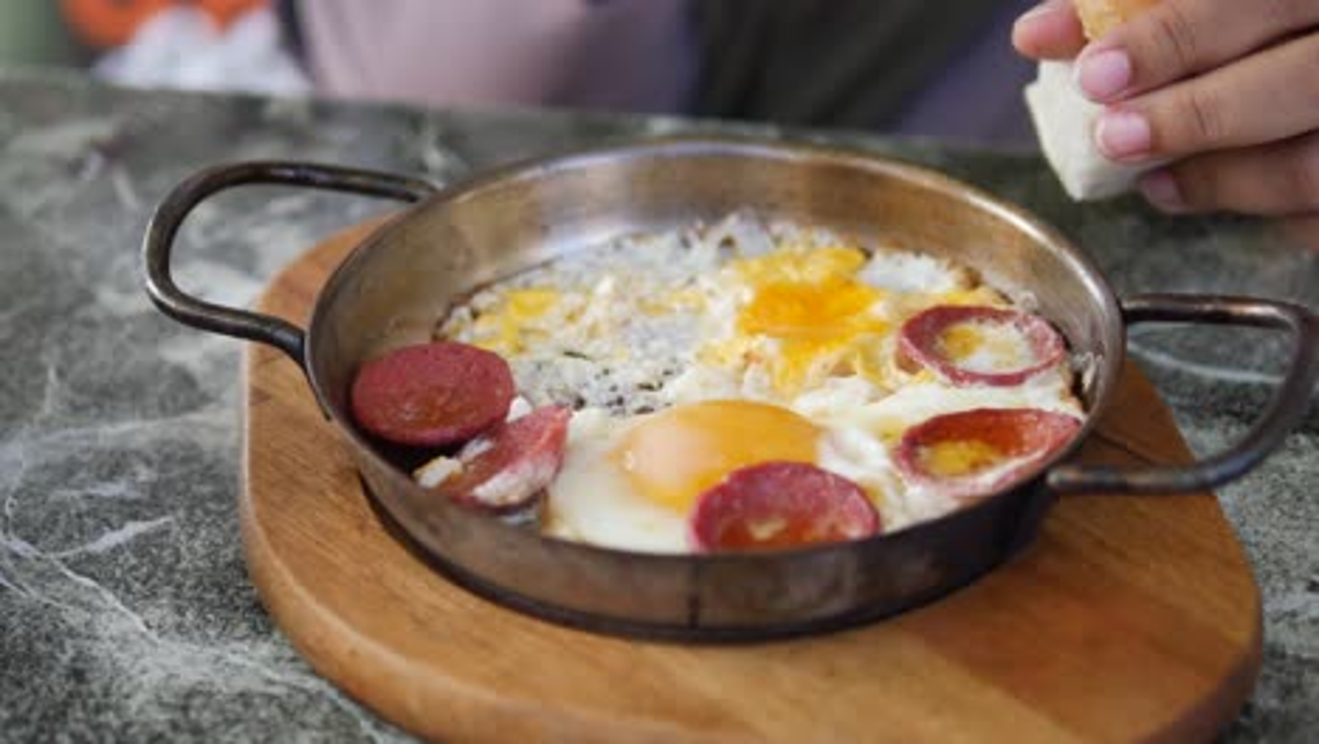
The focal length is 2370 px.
the egg yolk located at (708, 446) camera depth (centimeters) = 48
measured distance the food in pan located at (745, 390) to the egg yolk located at (708, 446) (centimeters) = 4
the bread piece located at (1075, 136) depth (from camera) (centimeters) = 56
nearest to cam (the surface at (629, 224)|the sausage slice located at (782, 508)) = sausage slice located at (782, 508)
